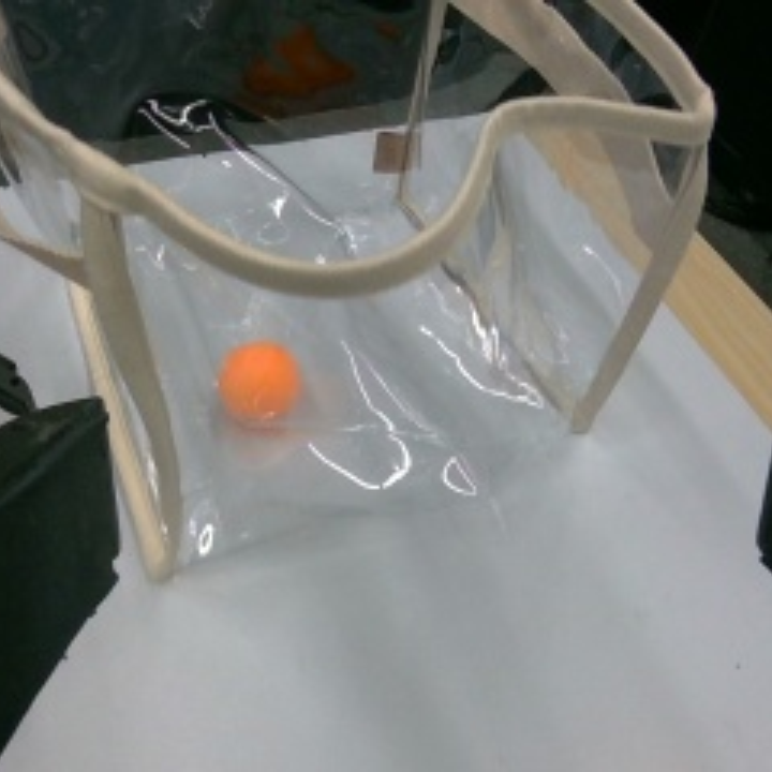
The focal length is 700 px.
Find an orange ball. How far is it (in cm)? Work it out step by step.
Position in the image: (258, 374)
Edges: (220, 382), (300, 382)
Apparent size = 300 - 220 = 80 px
Real size ~ 3.9 cm
Depth = focal length * real size / apparent size = 700 * 3.9 / 80 = 34.1 cm
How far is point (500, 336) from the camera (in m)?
0.418
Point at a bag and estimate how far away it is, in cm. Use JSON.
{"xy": [361, 194], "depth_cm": 46.9}
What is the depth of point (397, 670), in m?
0.301
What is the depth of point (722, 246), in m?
1.471
